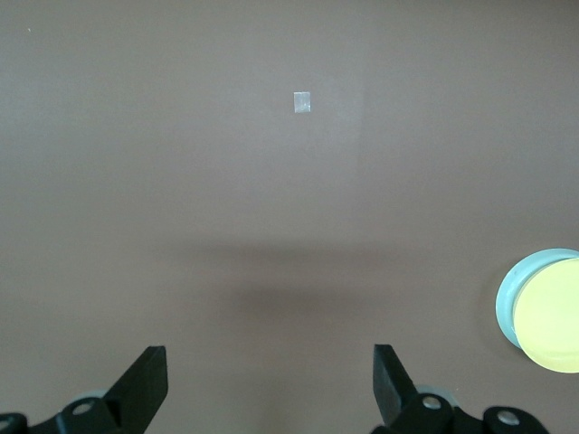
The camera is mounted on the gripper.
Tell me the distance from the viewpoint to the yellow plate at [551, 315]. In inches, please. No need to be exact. approximately 21 in
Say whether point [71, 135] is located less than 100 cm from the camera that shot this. yes
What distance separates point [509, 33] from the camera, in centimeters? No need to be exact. approximately 50 cm
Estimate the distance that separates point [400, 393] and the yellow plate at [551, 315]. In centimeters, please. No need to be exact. approximately 57 cm
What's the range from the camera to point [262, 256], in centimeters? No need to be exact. approximately 56 cm
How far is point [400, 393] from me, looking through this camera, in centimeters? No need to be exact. approximately 11 cm
